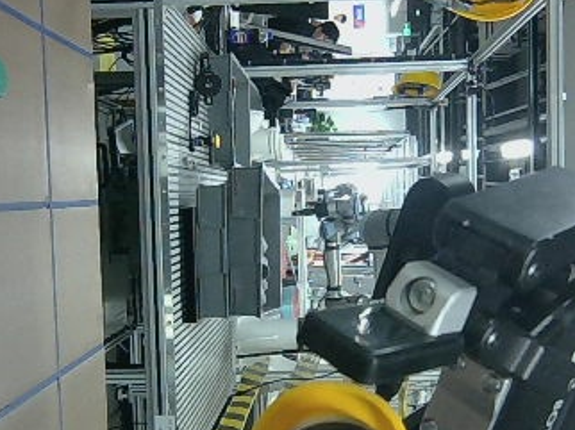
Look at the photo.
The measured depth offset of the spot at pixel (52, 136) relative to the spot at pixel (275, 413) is 98.9 centimeters.
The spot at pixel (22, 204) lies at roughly 104.4 centimeters from the camera.
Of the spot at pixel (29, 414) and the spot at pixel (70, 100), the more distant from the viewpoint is the spot at pixel (70, 100).
